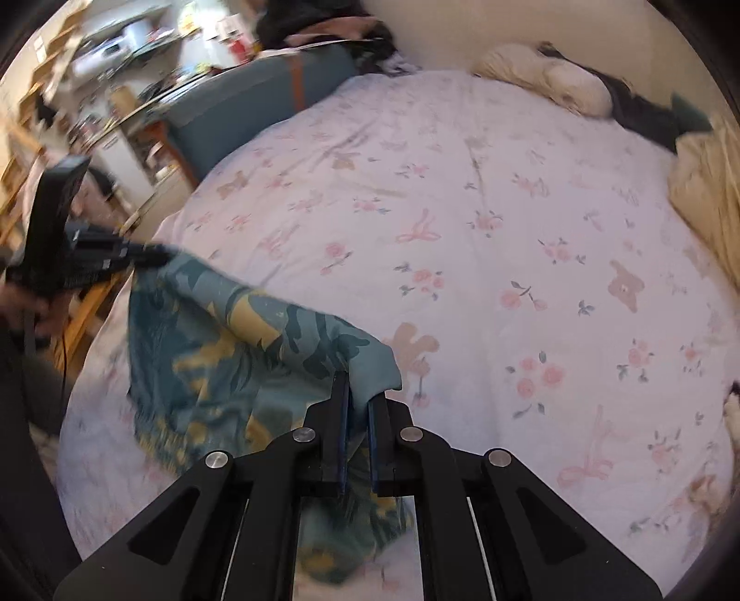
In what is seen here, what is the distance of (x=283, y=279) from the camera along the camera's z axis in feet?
0.981

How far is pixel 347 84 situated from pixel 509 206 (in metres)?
0.886

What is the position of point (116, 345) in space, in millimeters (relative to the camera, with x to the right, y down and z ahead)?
(-335, 53, 281)

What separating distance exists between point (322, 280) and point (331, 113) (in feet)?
1.825

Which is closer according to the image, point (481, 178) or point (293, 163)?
point (481, 178)

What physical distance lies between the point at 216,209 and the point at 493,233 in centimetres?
42.3

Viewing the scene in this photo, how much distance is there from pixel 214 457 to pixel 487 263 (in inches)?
10.40

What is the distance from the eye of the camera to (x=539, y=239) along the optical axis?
0.836ft

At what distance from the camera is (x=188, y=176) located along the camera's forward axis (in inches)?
17.36

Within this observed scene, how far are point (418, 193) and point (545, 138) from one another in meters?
0.337

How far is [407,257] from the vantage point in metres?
0.280

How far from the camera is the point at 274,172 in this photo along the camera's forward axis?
44.0 cm

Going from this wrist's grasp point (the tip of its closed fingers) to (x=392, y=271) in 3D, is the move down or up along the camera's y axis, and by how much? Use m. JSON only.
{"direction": "up", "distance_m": 0.071}

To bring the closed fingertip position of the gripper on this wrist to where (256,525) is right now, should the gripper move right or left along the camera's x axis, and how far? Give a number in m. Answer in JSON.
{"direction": "left", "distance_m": 0.022}

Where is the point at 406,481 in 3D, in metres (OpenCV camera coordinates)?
(0.012, 0.045, 0.063)

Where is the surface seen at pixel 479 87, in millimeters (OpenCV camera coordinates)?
(380, -698, 646)

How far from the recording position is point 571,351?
0.184 metres

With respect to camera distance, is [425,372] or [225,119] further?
[225,119]

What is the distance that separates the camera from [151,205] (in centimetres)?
176.1

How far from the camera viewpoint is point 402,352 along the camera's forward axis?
22.5 cm

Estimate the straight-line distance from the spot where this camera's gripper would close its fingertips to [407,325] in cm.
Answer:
11.7

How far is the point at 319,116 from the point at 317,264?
0.518m

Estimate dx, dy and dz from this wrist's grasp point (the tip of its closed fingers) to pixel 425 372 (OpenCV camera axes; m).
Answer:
(0.049, 0.014, 0.081)

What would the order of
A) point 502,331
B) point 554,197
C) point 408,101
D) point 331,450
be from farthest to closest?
point 408,101 > point 554,197 > point 502,331 > point 331,450

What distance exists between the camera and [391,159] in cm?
40.1

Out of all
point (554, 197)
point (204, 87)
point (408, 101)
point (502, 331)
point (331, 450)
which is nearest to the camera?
point (331, 450)

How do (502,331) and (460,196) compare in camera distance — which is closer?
(502,331)
